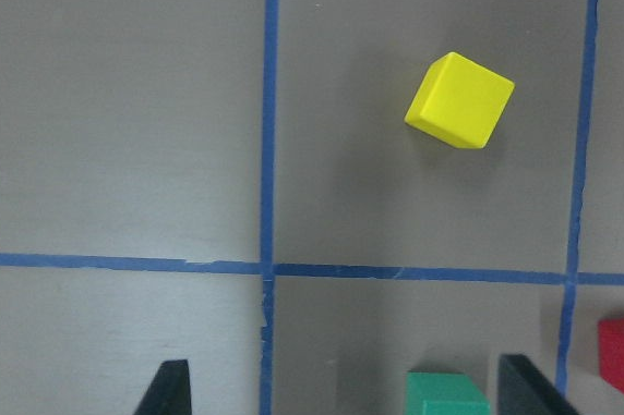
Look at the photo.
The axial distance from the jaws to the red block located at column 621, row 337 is 21.4 cm.
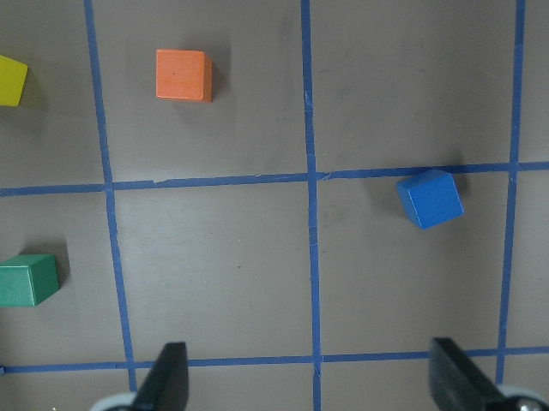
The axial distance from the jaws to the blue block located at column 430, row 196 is 26.9 cm.
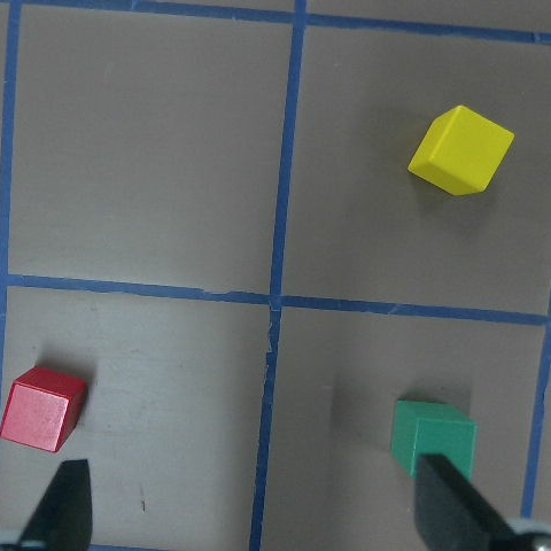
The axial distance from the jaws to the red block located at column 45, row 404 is 25.4 cm.
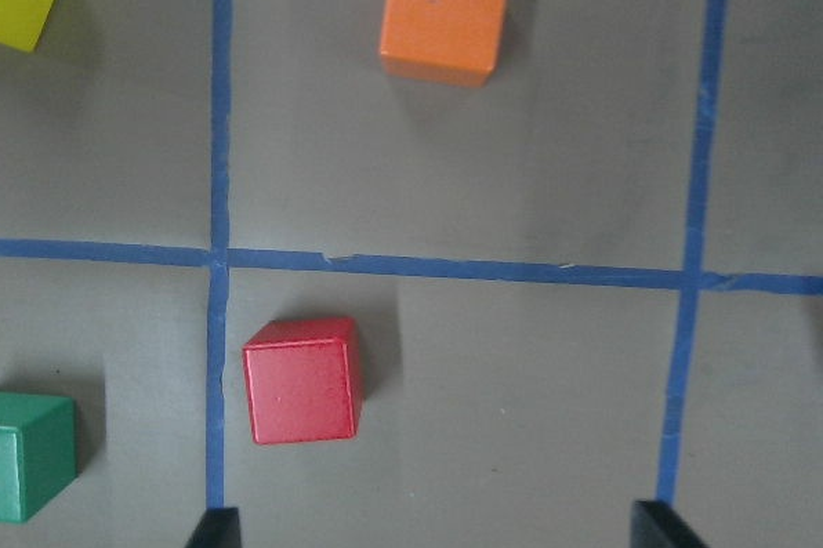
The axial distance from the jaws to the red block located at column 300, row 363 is 13.5 cm.
